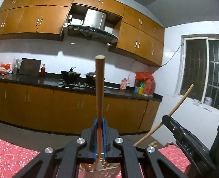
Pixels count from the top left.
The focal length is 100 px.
The estimated distance from the perforated utensil holder at pixel x=100, y=177 to the surface at x=152, y=114 is 1.92m.
The camera depth at the surface at x=48, y=15 is 1.07m.
The surface at x=78, y=39 sits 1.68m from the camera.
Looking through the camera, the perforated utensil holder at pixel x=100, y=177 is about 0.23m away.
Given the surface at x=30, y=20 and the surface at x=152, y=114, the farther one from the lens is the surface at x=152, y=114.
Of the surface at x=14, y=89 and the surface at x=86, y=61, the one sitting further away is the surface at x=86, y=61.
